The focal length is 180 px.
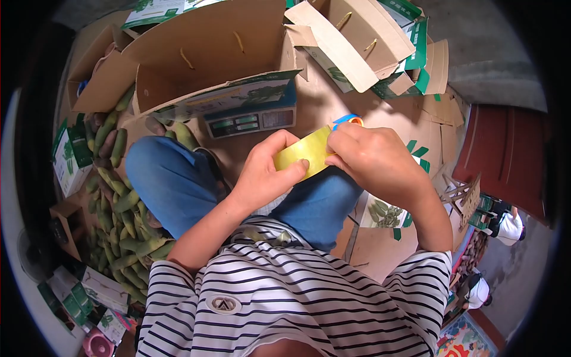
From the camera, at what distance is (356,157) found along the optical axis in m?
0.158

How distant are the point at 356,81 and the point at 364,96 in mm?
321

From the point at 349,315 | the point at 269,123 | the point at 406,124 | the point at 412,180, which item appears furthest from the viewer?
the point at 406,124

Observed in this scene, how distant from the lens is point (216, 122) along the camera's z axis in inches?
23.74

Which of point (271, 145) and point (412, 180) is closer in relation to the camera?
point (412, 180)

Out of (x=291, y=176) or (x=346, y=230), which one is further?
(x=346, y=230)

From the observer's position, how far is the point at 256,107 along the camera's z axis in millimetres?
583

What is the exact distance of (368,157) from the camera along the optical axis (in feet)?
0.499

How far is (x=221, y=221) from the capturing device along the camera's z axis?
0.230m

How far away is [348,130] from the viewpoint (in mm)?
175

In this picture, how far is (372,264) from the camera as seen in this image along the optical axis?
37.80 inches

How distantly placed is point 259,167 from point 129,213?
0.838 metres

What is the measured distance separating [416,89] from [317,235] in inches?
24.51

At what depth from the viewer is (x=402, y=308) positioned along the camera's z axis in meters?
0.156

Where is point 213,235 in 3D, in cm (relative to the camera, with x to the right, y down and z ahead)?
(-9.1, 7.4, 24.1)

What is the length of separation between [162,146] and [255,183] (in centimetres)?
25.4

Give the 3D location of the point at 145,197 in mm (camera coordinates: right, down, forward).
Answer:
(-267, 29, 298)

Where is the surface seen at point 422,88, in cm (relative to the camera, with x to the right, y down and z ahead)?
(52.5, -34.4, 44.0)

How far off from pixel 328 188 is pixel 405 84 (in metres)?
0.520

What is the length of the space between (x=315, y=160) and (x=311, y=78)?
611mm

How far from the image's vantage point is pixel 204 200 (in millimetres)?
389

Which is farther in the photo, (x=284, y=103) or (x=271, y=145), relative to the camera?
(x=284, y=103)

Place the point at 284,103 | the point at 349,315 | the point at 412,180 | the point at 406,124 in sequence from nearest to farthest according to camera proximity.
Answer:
the point at 412,180 → the point at 349,315 → the point at 284,103 → the point at 406,124
